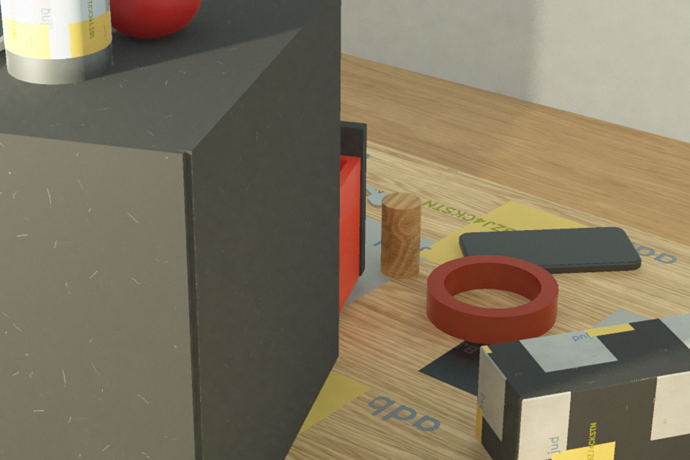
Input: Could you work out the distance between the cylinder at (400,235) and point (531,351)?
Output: In the real scene, the cylinder at (400,235) and point (531,351) are separated by 251 millimetres, point to point.
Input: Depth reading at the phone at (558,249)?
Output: The camera is separated from the phone at (558,249) by 1321 millimetres.
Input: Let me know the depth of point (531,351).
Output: Relative to the camera, point (531,351) sits at a depth of 1045 millimetres.
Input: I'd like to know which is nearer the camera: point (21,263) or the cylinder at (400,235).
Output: In this photo, of point (21,263) and the cylinder at (400,235), the one closer to the camera is point (21,263).
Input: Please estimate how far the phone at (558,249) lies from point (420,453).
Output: The segment joining the phone at (558,249) and point (420,453) has a length of 319 millimetres.
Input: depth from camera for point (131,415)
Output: The distance between the lens and point (131,415) is 872 millimetres.
